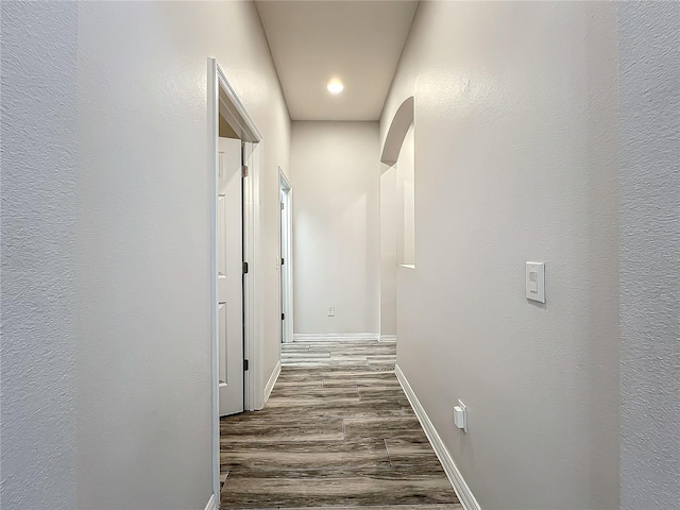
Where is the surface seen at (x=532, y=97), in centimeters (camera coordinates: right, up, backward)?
(56, 46, -115)

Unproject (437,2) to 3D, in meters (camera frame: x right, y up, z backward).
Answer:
(0.54, 1.39, -2.15)

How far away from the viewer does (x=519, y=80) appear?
1.23 meters

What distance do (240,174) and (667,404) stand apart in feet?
8.25

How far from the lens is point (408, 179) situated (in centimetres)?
445

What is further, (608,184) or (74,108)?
(608,184)

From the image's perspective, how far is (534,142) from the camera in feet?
3.73

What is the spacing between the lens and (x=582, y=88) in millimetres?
924

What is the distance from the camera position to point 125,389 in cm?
102

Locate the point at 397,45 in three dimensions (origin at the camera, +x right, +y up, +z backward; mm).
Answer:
(455, 1649, -3076)

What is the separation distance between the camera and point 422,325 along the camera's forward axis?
2529 mm

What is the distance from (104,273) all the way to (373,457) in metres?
1.76

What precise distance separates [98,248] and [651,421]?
1104 millimetres

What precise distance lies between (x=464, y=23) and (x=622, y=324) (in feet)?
5.04

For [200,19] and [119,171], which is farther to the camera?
[200,19]

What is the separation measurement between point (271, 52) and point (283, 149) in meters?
1.01

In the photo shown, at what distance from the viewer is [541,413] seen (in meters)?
1.12

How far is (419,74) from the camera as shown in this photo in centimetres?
257

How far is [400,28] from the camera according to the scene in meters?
2.84

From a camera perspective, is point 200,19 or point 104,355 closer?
point 104,355

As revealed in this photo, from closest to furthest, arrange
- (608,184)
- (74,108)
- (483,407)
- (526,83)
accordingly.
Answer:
(74,108) < (608,184) < (526,83) < (483,407)

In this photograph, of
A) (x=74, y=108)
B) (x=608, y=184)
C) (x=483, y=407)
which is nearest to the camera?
(x=74, y=108)

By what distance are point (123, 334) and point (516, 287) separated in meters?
1.15
